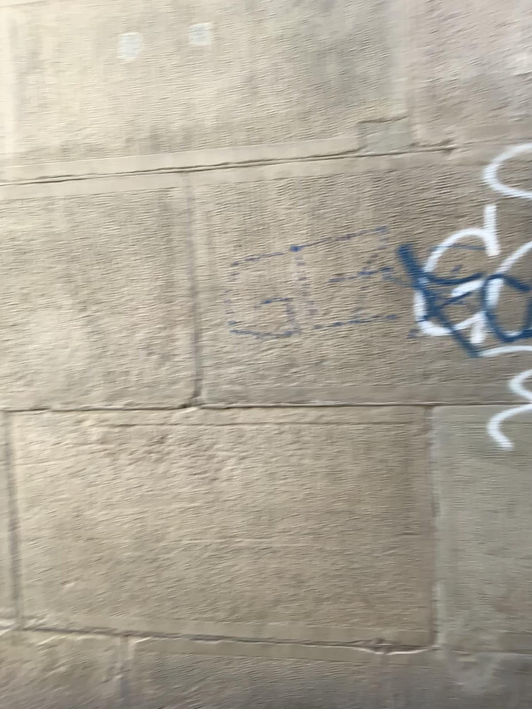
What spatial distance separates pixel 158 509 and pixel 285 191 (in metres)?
1.31

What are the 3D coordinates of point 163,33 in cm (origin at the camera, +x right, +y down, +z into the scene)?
(-39, -119, 220)

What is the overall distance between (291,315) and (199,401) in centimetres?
48

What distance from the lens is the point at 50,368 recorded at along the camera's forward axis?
7.73ft

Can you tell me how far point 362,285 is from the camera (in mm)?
2139

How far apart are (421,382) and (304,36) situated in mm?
1309

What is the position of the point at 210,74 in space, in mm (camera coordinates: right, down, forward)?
(-209, -1025, 2184)

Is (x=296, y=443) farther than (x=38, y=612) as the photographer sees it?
No

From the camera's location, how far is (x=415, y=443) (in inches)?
84.1

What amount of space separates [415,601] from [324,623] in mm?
352

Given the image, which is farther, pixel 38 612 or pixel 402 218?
pixel 38 612

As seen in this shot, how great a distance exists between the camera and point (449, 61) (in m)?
2.04

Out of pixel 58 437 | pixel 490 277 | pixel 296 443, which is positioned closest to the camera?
pixel 490 277

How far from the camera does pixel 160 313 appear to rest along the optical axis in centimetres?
227

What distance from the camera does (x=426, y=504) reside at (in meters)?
2.14

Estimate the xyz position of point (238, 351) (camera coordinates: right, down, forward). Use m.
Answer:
(-0.11, 0.00, 2.23)

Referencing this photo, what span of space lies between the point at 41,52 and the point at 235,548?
2.06m

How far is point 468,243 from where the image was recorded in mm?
2062

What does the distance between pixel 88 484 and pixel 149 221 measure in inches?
41.9

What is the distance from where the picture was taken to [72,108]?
89.9 inches

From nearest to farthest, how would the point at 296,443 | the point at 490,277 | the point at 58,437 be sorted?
the point at 490,277 < the point at 296,443 < the point at 58,437

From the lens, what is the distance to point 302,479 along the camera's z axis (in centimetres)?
221

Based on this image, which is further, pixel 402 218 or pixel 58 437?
pixel 58 437
